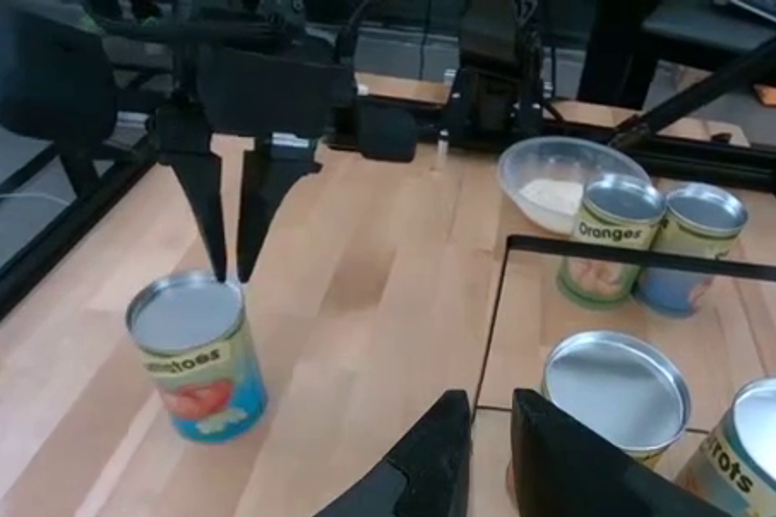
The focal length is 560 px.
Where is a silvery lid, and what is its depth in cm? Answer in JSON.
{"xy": [185, 315], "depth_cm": 31.6}
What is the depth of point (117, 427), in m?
0.379
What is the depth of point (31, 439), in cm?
36.8
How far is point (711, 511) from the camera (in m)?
0.062
